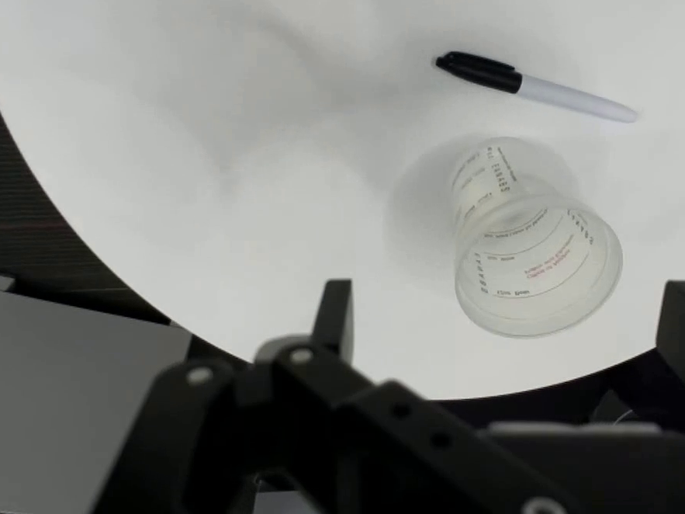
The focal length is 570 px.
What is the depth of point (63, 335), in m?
1.134
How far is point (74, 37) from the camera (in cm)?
32.3
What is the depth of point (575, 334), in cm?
49.5
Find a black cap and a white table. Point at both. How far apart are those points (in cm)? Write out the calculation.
Black cap: pixel (482, 71), depth ≈ 35.1 cm
White table: pixel (169, 188), depth ≈ 38.5 cm
Offset in the image plane ≈ 21.8 cm
Depth offset = 38.5 − 35.1 = 3.4 cm
Straight-line distance = √(offset in the image plane² + depth offset²) = √(21.8² + 3.4²) = 22.1 cm
